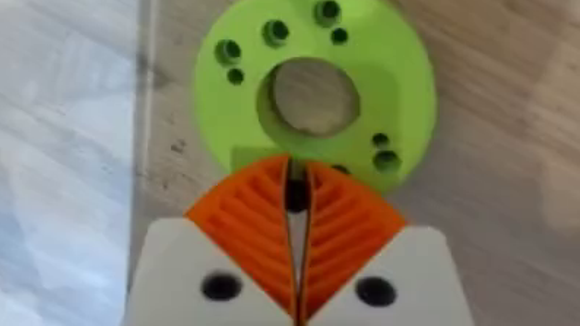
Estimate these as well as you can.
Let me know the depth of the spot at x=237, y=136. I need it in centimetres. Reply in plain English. The distance from the camera to the spot at x=237, y=136 comes out to 21.3 cm.
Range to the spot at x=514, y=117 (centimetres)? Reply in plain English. Relative to the camera, the spot at x=514, y=117 sits at a depth of 19.7 cm.
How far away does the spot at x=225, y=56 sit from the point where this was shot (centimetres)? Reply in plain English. The spot at x=225, y=56 lies at roughly 20.5 cm from the camera.
